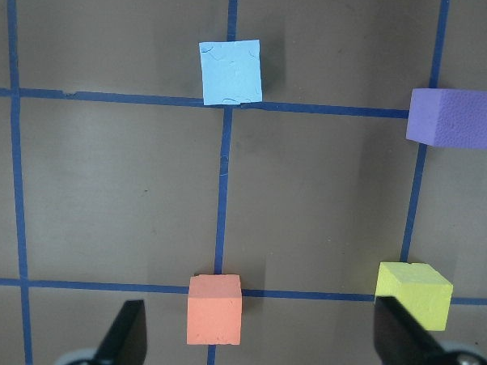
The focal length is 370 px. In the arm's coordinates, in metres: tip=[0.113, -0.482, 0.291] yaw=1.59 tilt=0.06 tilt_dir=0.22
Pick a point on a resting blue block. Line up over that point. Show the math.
Resting blue block: at (230, 65)
Where the gripper would land: (237, 180)
Offset right in the image ≈ -0.007 m
Offset up in the image ≈ 0.129 m
Image right, in the arm's axes = (cos(yaw), sin(yaw)) = (cos(1.59), sin(1.59)) = (-0.019, 1.000)
Image up, in the arm's axes = (-sin(yaw), cos(yaw)) = (-1.000, -0.019)
Move = offset right × image right + offset up × image up = -0.007 × (-0.019, 1.000) + 0.129 × (-1.000, -0.019) = (-0.129, -0.009) m
Target = tip + move = (0.113, -0.482) + (-0.129, -0.009) = (-0.016, -0.491) m
Distance to move = √((-0.129)² + (-0.009)²) = 0.129 m
Lined up before moving (within 0.02 m)? 0.129 ≥ 0.02, so no
